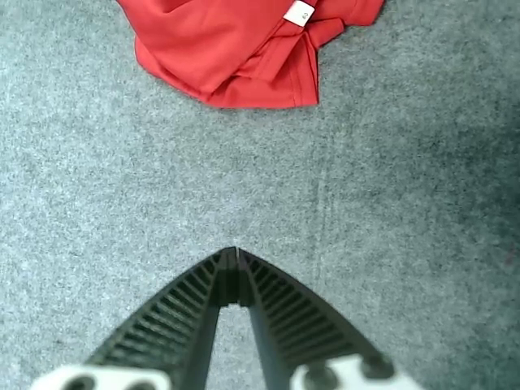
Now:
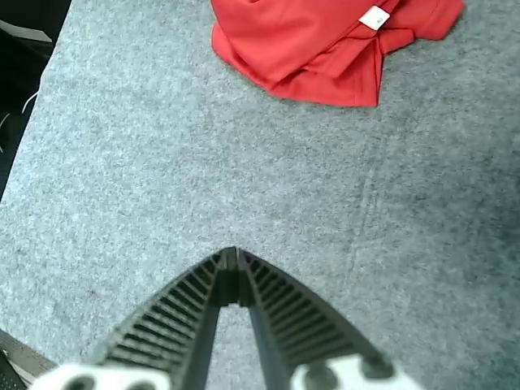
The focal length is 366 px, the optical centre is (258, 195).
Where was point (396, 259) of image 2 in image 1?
[361, 259]
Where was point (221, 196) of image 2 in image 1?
[175, 220]
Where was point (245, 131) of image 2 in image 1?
[188, 147]
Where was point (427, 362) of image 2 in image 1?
[406, 358]
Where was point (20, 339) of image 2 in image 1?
out of view
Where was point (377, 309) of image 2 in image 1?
[350, 312]
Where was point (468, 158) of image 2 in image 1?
[416, 146]
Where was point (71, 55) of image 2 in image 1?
out of view
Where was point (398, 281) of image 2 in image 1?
[366, 281]
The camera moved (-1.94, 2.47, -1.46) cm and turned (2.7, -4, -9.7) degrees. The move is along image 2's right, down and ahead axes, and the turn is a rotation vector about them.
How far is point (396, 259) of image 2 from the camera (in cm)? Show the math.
Match in image 1: (361, 259)
Lens distortion: small
Corrected for the turn = (361, 259) rotated by (-2.7, 4, 9.7) degrees = (376, 298)
Shift in y = 298 - 259 = 39 px
Pixels from centre = 298 - 195 = 103 px
Depth = (focal length × move down - pixels from centre × move ahead) / shift = (366 × 2.47 - 103 × (-1.46)) / 39 = (904.02 - (-150.38)) / 39 = 1054.4 / 39 = 27.0 cm
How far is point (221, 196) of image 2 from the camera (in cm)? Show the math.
Match in image 1: (175, 220)
Lens distortion: small
Corrected for the turn = (175, 220) rotated by (-2.7, 4, 9.7) degrees = (197, 225)
Shift in y = 225 - 196 = 29 px
Pixels from centre = 225 - 195 = 30 px
Depth = (focal length × move down - pixels from centre × move ahead) / shift = (366 × 2.47 - 30 × (-1.46)) / 29 = (904.02 - (-43.8)) / 29 = 947.82 / 29 = 32.7 cm
